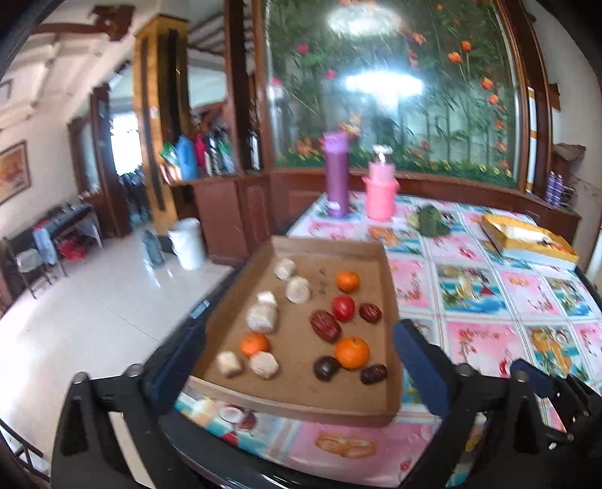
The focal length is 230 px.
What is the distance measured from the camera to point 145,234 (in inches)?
71.85

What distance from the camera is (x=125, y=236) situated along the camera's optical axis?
2871mm

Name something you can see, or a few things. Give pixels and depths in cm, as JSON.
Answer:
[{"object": "cardboard tray", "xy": [388, 301], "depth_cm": 28.3}]

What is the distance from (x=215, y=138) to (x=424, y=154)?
1555 mm

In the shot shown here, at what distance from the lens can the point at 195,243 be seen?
5.967 ft

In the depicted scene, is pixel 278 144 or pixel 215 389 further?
pixel 278 144

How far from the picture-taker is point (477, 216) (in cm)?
53.9

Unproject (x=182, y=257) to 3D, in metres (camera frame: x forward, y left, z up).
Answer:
(1.832, 1.020, -0.033)

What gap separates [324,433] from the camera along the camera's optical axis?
158 millimetres

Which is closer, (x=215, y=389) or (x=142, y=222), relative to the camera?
(x=215, y=389)

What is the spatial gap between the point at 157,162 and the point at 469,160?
2.467m

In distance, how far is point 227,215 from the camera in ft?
5.310

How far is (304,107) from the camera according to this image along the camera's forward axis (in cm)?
131.5

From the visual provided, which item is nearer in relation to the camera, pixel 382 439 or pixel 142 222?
pixel 382 439

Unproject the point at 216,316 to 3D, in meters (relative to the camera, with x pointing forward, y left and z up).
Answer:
(0.260, 0.100, -0.076)

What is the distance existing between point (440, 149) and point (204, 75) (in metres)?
3.453

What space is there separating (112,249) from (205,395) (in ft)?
11.286

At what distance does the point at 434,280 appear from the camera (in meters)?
0.337
